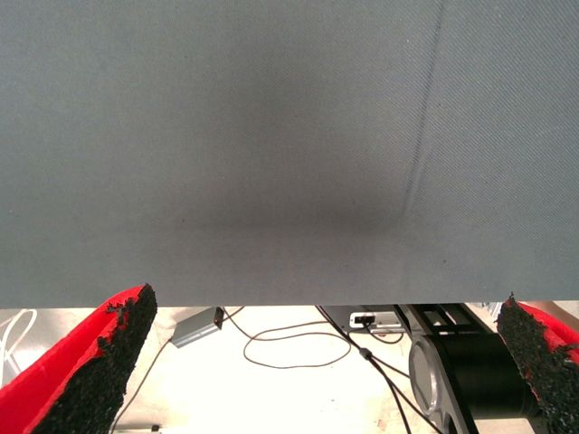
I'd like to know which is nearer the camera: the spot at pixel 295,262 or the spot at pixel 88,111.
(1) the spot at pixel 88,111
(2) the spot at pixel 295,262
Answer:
1
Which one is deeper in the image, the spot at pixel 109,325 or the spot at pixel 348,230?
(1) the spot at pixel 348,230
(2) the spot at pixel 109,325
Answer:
1
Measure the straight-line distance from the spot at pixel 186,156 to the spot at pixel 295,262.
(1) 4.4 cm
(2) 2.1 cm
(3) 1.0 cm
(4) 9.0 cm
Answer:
4
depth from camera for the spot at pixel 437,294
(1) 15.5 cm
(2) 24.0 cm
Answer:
2
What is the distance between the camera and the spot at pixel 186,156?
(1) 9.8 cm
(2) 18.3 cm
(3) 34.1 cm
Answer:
2
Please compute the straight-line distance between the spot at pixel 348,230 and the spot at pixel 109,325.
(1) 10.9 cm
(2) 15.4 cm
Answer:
2
